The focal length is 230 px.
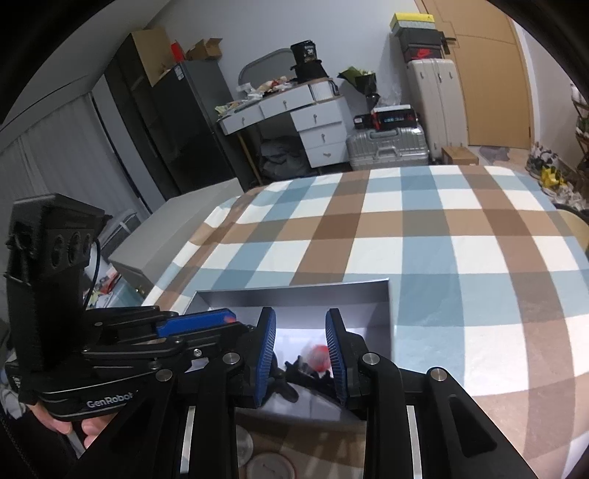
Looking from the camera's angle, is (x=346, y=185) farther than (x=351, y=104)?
No

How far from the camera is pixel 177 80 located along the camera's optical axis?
4.130 ft

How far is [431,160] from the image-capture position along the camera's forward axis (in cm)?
119.8

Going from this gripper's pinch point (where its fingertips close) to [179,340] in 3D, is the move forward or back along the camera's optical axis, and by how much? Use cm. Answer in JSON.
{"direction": "back", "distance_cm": 2.1}

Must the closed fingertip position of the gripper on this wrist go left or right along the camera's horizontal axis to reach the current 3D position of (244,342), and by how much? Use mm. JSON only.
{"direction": "left", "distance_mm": 25}

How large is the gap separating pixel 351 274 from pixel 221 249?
0.809 feet

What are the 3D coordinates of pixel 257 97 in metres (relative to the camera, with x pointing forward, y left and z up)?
(1.343, 0.313, 1.156)

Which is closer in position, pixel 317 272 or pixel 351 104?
pixel 317 272

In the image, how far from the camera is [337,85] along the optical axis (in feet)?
4.626

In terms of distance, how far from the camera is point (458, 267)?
198mm

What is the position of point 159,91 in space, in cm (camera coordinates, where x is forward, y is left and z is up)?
(137.1, 130.3, 151.7)

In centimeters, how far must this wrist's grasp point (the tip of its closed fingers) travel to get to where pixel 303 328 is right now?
8.7

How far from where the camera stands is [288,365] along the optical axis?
180 millimetres

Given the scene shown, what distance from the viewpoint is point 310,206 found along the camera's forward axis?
1.318ft

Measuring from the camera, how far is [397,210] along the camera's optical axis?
0.308 metres

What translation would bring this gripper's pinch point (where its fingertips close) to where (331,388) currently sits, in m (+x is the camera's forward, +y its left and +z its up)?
(0.022, -0.023, -0.064)

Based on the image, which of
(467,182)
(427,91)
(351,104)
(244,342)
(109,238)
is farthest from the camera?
(351,104)

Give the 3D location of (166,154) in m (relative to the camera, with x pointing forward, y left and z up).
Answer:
(1.932, 1.422, 1.081)

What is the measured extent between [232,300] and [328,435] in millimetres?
145

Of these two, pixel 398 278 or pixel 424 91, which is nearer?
pixel 398 278

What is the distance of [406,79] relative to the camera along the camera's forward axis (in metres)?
1.227

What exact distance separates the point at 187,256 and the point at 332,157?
1381 millimetres

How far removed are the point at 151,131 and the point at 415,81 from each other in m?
2.453

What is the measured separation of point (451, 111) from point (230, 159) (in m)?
1.744

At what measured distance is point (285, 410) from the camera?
0.153 m

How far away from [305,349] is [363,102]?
6.148 feet

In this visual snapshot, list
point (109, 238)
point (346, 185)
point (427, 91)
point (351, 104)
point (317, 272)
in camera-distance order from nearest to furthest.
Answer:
point (317, 272)
point (346, 185)
point (427, 91)
point (109, 238)
point (351, 104)
